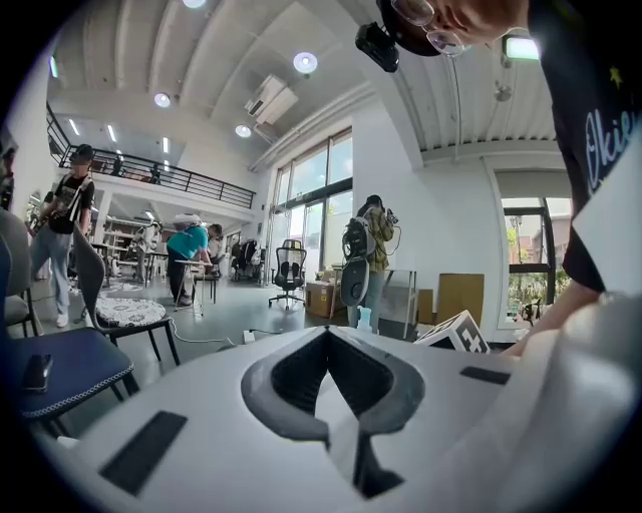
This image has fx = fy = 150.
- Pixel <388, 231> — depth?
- 142.1 centimeters
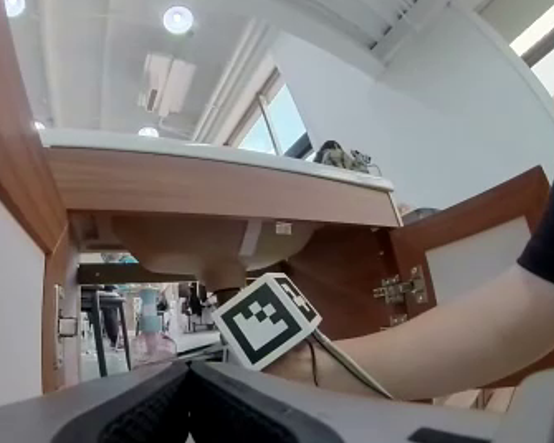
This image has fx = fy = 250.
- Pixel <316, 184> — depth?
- 37.3 centimeters
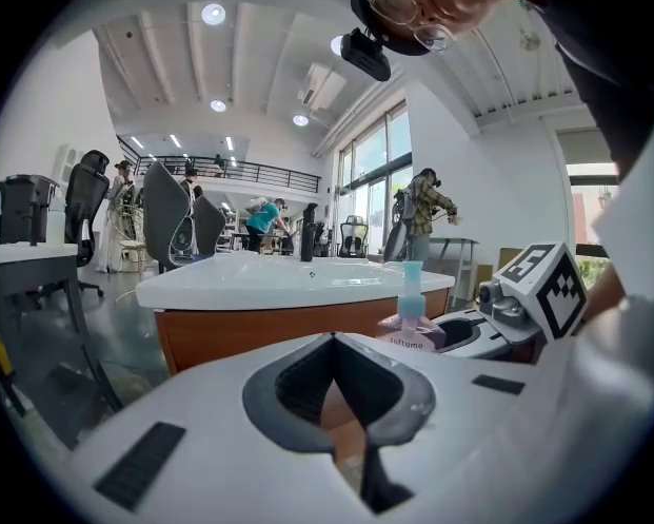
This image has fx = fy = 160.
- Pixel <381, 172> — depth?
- 345.6 centimeters
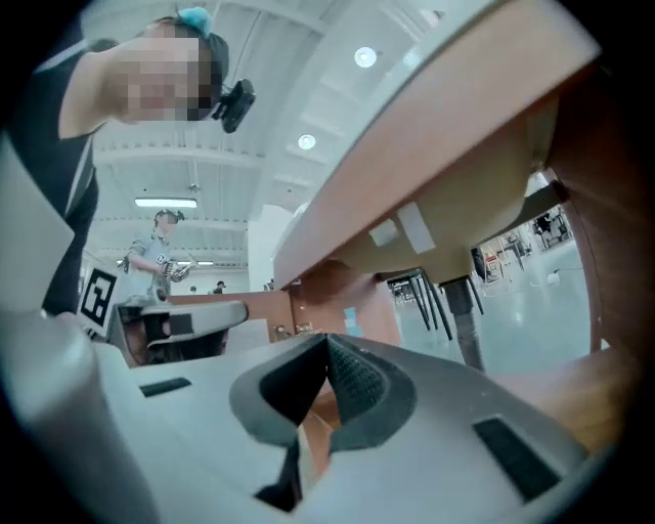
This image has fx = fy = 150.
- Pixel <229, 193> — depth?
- 249.0 centimeters
